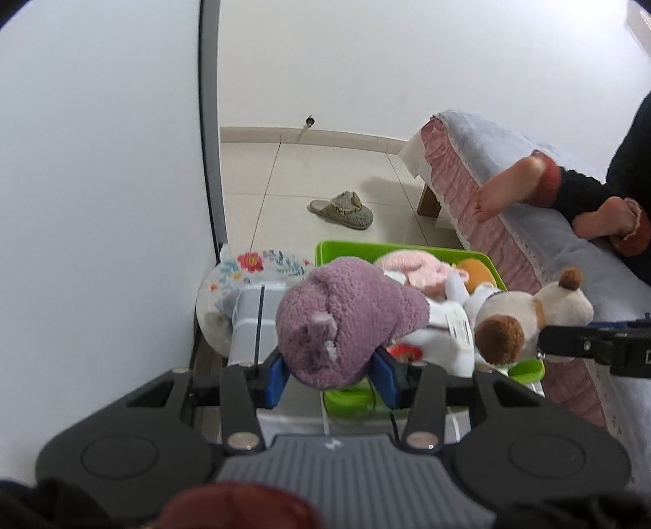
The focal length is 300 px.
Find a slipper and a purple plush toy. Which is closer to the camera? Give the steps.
Slipper: at (341, 209), depth: about 105.7 cm
Purple plush toy: at (346, 321), depth: about 12.1 cm
Comparison: 12.1 < 105.7
Closer: purple plush toy
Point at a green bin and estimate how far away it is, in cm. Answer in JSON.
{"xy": [525, 368], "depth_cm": 29.5}
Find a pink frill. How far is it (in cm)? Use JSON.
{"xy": [455, 178], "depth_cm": 81.8}
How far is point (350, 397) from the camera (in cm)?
24.0
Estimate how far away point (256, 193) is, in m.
1.121
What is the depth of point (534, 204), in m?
0.532
